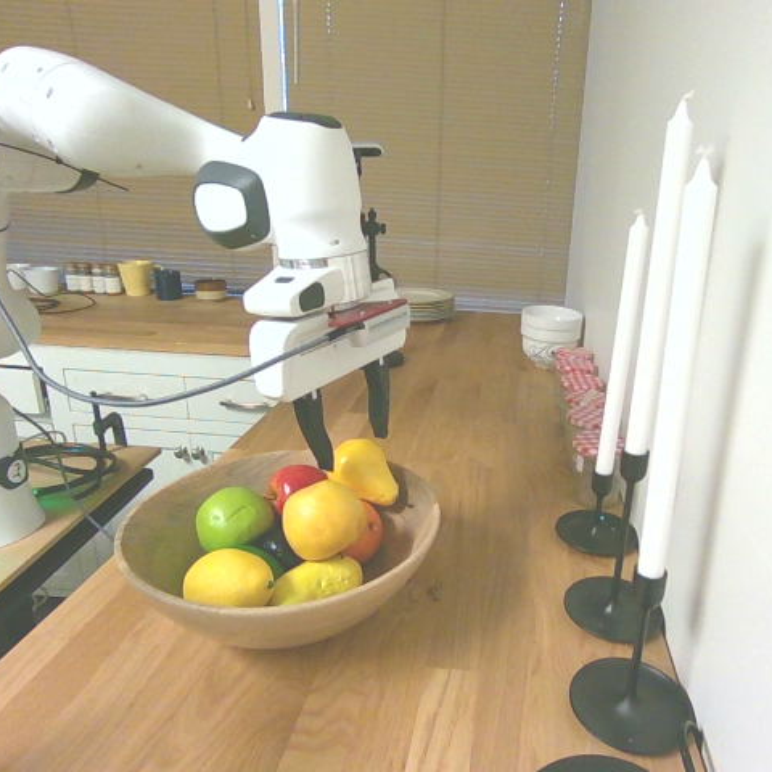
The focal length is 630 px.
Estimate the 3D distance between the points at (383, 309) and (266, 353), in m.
0.159
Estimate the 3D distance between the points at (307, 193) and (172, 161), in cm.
27.4
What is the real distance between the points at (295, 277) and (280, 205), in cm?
6.6
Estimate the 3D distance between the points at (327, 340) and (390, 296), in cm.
10.4
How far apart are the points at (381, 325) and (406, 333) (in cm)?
4.4
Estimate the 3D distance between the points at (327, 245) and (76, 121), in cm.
32.8
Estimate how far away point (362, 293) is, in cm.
62.2
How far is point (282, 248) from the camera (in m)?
0.603
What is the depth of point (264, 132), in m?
0.569
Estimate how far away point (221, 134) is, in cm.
73.1
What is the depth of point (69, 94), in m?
0.662
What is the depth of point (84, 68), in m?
0.684
